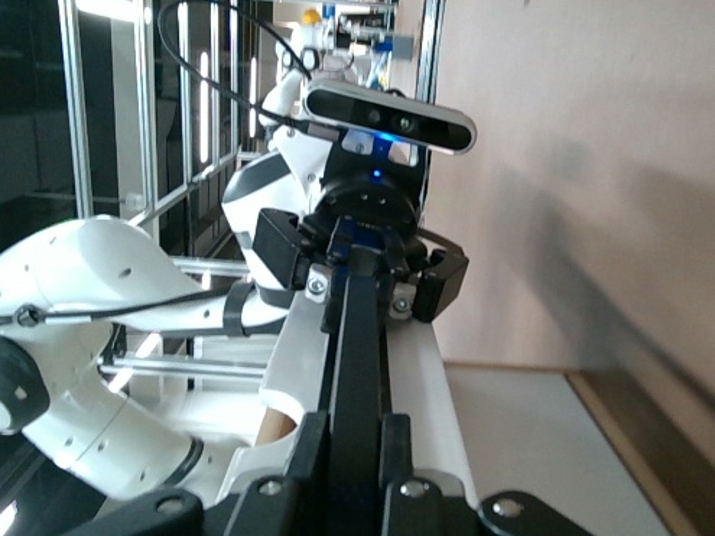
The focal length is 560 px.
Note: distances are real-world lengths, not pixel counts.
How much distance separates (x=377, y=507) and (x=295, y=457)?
0.023 m

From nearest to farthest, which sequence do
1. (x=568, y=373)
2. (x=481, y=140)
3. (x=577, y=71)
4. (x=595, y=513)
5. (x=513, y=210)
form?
1. (x=595, y=513)
2. (x=568, y=373)
3. (x=577, y=71)
4. (x=513, y=210)
5. (x=481, y=140)

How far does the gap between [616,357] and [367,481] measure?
0.244 m

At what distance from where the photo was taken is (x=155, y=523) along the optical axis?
0.110m

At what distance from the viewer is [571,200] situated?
41.4 cm

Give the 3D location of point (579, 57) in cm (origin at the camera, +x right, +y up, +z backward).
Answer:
(17.1, 16.2, -41.1)

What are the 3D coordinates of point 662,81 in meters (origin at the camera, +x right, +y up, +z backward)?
(0.167, 0.102, -0.290)

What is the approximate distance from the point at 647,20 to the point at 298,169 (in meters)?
0.234

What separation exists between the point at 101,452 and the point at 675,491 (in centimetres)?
61.6

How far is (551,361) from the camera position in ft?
1.438

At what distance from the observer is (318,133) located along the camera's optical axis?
339mm

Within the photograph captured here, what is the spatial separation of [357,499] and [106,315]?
1.579ft

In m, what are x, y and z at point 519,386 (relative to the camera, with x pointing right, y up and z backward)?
(0.108, -0.079, -0.368)

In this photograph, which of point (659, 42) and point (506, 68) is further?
point (506, 68)

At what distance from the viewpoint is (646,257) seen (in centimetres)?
30.0

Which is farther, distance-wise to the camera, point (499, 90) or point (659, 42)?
point (499, 90)

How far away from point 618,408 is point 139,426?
1.956ft

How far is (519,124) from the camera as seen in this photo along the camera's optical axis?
1.848 ft

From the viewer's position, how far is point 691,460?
0.822 ft

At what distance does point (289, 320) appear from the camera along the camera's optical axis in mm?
280

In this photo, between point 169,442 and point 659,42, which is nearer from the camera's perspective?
point 659,42

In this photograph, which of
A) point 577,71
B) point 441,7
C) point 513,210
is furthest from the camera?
point 441,7

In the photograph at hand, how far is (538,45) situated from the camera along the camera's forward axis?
0.516m
